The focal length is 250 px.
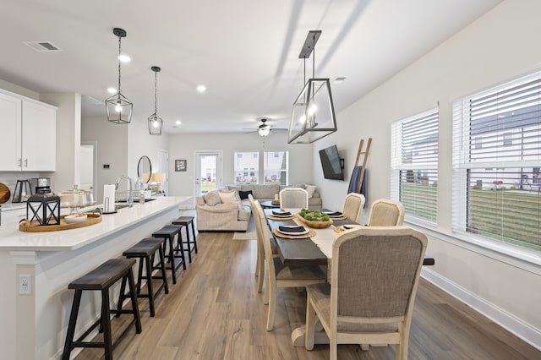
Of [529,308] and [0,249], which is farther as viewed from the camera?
[529,308]

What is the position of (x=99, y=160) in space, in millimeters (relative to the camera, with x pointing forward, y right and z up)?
(6430, -4320, 480)

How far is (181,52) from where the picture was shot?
3.03 m

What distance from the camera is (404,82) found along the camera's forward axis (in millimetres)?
3512

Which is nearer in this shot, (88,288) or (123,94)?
(88,288)

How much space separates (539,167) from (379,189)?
236 cm

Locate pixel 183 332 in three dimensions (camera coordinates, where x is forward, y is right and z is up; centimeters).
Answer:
(207, -71, -124)

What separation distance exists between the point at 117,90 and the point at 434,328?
5.44 meters

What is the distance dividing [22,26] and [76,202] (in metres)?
1.90

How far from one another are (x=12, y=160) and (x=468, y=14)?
233 inches

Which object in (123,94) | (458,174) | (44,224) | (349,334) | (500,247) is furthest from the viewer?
(123,94)

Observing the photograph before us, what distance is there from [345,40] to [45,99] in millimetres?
5194

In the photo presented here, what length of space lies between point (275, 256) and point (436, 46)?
115 inches

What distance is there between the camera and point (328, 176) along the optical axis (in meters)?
6.66

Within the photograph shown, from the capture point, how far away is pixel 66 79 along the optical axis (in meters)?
3.94

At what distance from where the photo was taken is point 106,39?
2.71 meters

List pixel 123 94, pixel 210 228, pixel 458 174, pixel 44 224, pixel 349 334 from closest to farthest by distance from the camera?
pixel 349 334 < pixel 44 224 < pixel 458 174 < pixel 123 94 < pixel 210 228

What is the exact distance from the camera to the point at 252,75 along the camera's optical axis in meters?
3.73

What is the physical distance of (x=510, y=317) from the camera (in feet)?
6.84

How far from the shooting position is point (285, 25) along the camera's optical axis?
2457 mm

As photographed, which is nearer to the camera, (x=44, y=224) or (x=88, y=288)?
(x=88, y=288)

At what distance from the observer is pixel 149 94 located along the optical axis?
4.65 metres

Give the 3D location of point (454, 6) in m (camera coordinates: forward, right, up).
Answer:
(2.18, 1.57, 1.49)
